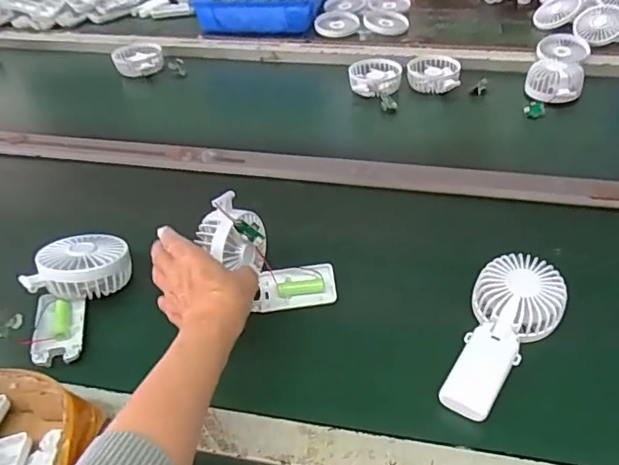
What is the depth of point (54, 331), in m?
0.518
